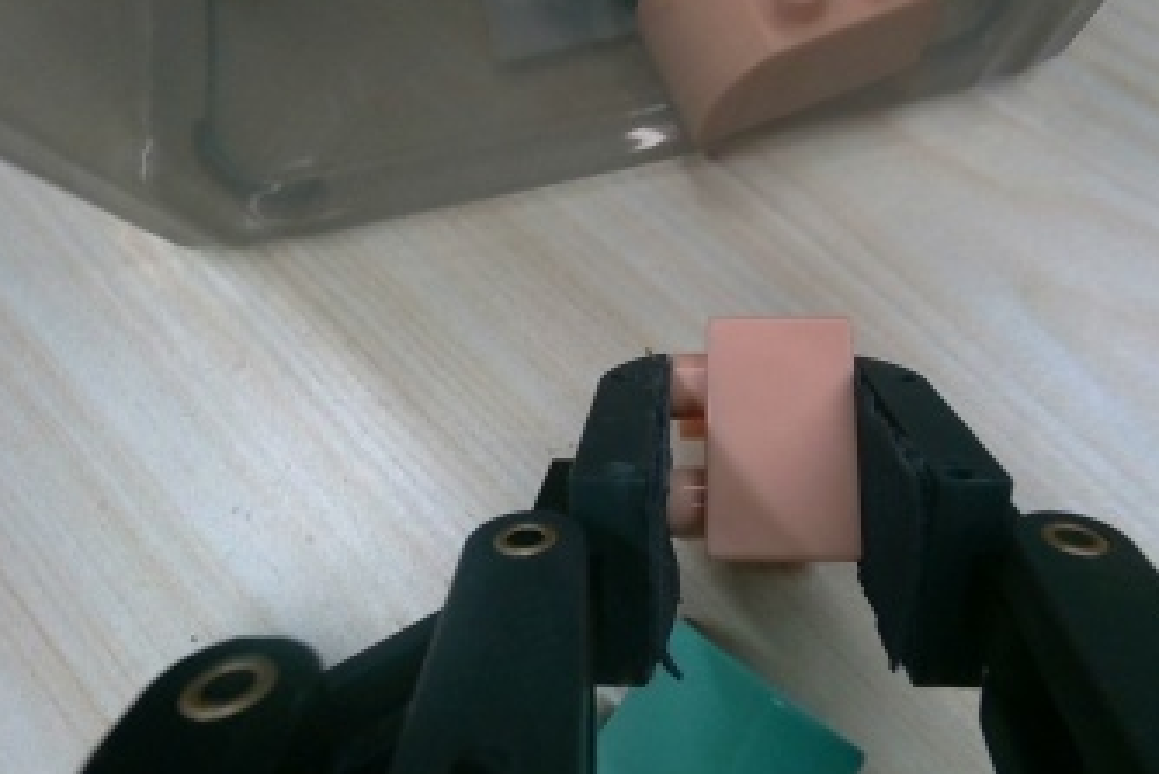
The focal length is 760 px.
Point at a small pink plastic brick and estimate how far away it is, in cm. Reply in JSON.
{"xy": [772, 494], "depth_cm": 9.2}
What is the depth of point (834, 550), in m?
0.090
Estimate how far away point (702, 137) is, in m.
0.146
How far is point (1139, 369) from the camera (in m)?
0.136
